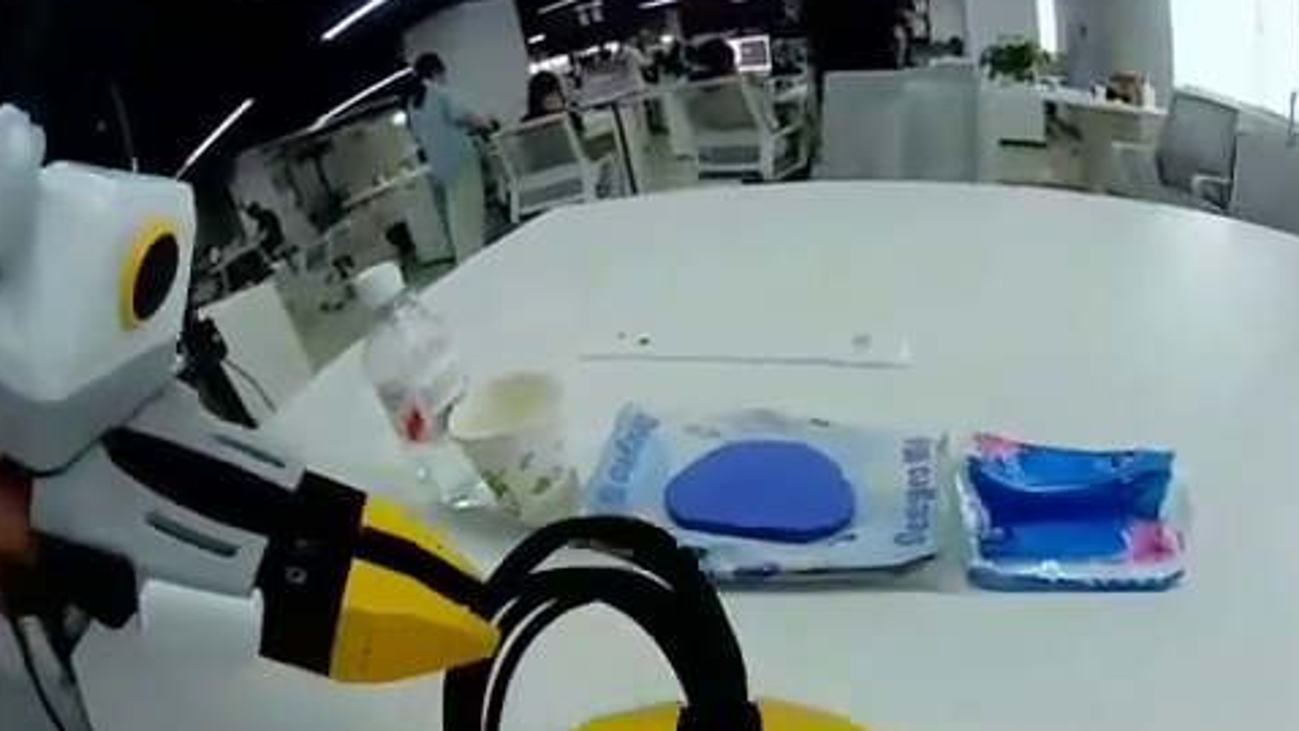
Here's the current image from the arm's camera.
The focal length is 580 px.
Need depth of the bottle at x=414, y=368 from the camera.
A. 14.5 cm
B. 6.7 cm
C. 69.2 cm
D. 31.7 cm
D

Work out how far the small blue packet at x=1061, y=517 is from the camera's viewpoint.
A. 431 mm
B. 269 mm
B

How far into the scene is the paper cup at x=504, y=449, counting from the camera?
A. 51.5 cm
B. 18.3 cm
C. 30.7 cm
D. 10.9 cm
C

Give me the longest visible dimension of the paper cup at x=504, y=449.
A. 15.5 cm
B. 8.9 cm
B

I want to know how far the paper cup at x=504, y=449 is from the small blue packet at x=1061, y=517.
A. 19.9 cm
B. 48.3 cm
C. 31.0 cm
C

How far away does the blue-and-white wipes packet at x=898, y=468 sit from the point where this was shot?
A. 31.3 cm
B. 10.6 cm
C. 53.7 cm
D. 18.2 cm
A

